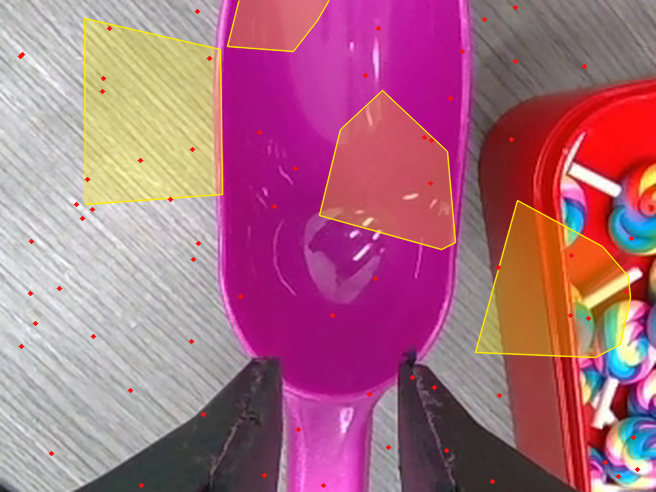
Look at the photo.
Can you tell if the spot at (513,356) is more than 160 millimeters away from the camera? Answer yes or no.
Yes.
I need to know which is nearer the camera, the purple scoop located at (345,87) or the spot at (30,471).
Looks like the purple scoop located at (345,87).
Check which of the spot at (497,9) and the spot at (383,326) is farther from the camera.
The spot at (497,9) is deeper.
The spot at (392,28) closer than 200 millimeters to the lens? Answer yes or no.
Yes.
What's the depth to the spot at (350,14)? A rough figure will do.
That's 168 millimeters.
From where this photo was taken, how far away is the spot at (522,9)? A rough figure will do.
The camera is 215 millimeters from the spot at (522,9).
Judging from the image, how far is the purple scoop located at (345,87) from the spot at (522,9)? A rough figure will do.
About 73 millimeters.
